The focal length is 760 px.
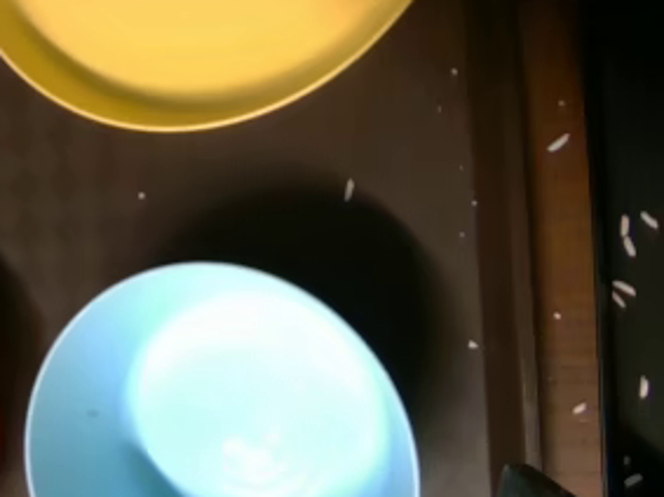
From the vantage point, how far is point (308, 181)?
255 mm

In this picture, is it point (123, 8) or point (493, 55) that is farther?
point (123, 8)

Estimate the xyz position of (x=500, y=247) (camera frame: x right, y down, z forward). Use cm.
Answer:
(5.1, 0.0, 24.4)

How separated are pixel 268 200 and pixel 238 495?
102 millimetres

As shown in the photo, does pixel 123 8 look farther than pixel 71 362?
Yes

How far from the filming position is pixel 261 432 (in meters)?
0.258

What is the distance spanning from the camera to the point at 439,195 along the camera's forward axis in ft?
0.811

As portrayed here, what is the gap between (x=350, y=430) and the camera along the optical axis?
0.250 metres

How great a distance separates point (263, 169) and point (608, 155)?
10.6cm

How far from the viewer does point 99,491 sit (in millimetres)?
245

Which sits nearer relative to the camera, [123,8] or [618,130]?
[618,130]

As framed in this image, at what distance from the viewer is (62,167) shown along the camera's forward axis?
273mm

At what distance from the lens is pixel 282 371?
256 mm

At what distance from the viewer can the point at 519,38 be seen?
0.242 metres

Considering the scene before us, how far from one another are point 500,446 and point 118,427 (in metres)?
0.126

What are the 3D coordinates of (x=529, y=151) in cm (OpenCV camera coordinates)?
(5.8, -2.9, 24.2)

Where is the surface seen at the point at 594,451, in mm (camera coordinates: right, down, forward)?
(77, 61, 240)

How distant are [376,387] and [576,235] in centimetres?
7.5

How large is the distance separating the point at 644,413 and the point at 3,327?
0.221 m

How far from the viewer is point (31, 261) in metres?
0.276

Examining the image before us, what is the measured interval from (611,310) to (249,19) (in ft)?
0.480
